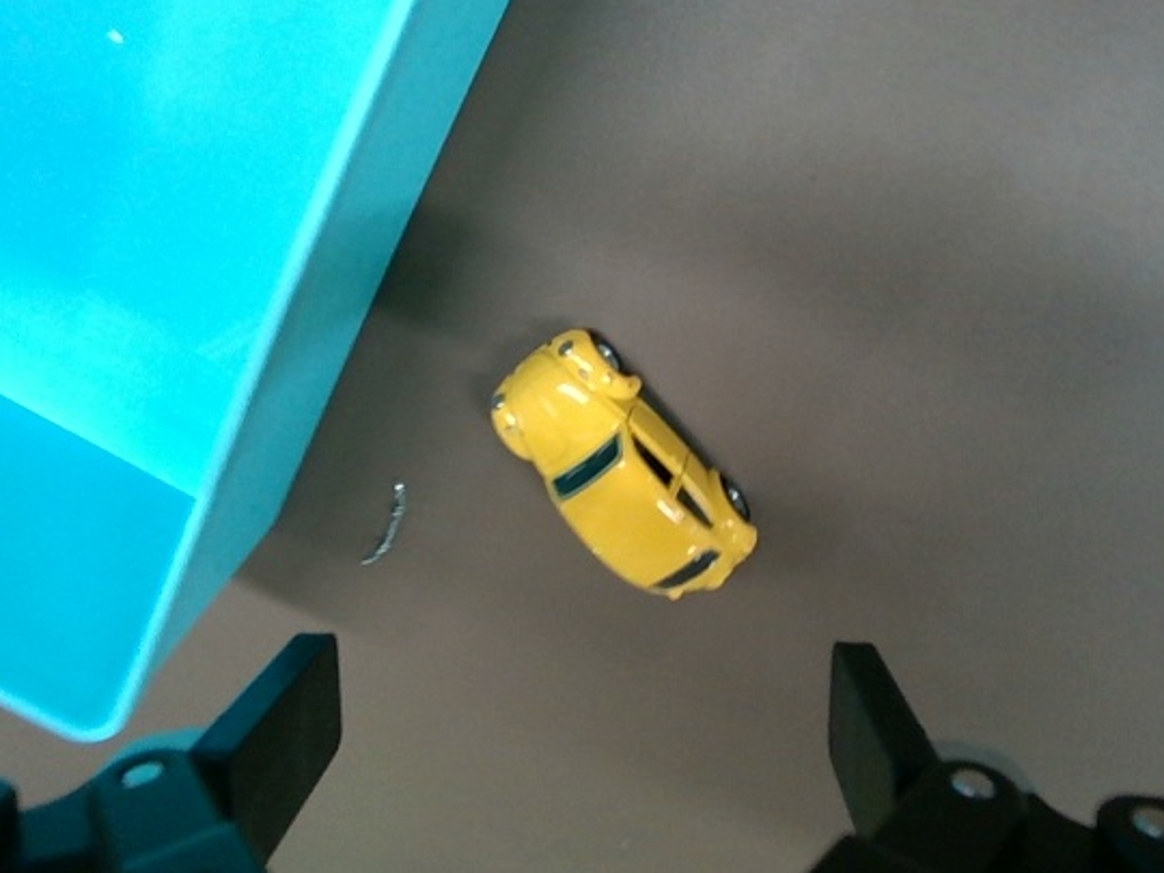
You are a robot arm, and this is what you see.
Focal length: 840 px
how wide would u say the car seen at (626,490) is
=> 4.9 cm
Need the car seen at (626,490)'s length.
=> 10.5 cm
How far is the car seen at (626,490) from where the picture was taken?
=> 27.1 cm
